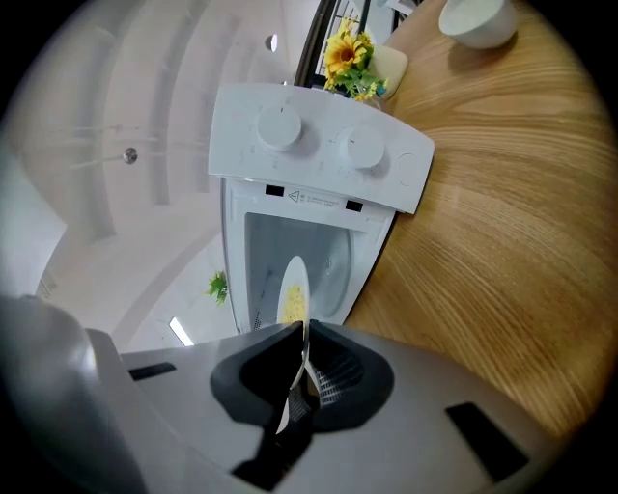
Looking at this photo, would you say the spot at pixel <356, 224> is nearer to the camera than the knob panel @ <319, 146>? no
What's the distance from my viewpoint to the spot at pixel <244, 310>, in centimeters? 26 cm
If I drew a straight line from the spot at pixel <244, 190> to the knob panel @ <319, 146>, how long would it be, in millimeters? 100 mm
